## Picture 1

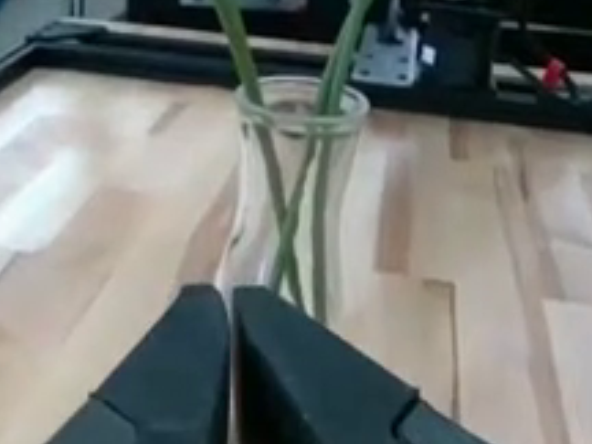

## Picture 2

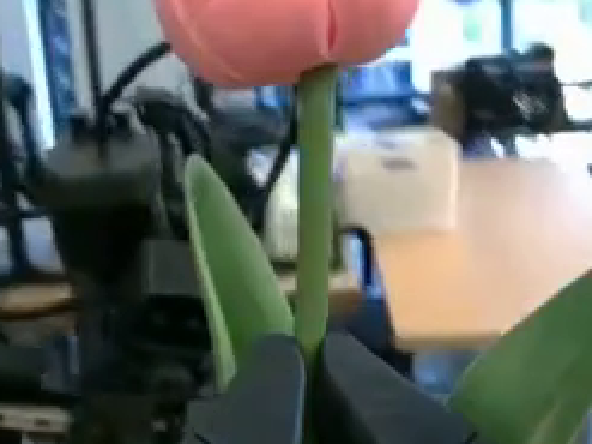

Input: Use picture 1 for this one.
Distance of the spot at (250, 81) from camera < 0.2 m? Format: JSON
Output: {"estimate": false}
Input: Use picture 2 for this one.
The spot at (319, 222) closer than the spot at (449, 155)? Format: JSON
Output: {"estimate": true}
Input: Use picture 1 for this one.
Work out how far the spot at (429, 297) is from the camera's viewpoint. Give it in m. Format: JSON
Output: {"estimate_m": 0.480}
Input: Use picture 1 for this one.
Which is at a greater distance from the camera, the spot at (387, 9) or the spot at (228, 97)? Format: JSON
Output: {"estimate": "spot at (387, 9)"}
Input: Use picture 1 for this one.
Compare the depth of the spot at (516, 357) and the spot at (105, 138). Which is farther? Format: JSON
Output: {"estimate": "spot at (105, 138)"}
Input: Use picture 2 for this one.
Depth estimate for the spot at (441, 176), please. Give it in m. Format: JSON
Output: {"estimate_m": 1.983}
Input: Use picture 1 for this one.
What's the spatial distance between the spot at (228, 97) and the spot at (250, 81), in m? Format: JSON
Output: {"estimate_m": 0.440}
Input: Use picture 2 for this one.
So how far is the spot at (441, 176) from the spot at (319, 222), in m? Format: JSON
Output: {"estimate_m": 1.915}
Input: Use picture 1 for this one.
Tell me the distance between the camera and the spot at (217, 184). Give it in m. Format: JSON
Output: {"estimate_m": 0.578}
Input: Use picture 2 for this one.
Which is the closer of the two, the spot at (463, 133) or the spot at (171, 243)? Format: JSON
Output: {"estimate": "spot at (171, 243)"}
